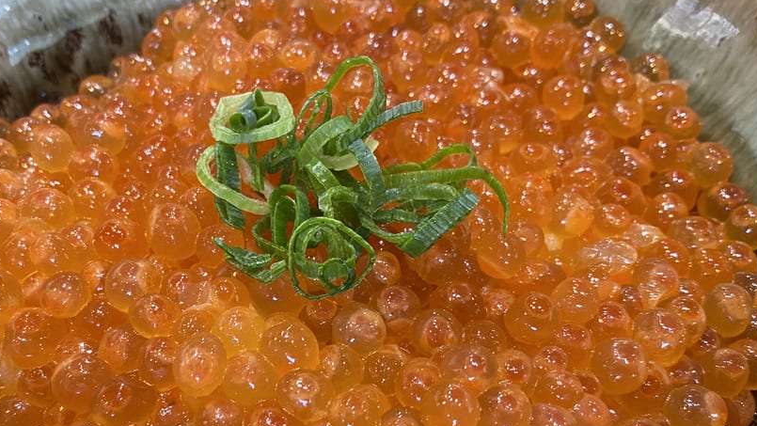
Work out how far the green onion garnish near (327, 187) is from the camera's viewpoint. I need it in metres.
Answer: Approximately 0.136 metres.
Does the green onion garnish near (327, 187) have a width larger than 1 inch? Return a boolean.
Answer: True
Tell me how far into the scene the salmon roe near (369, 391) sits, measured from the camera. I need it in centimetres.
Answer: About 12.2 centimetres.
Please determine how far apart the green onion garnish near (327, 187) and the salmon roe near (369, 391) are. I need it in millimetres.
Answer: My estimate is 28 millimetres.
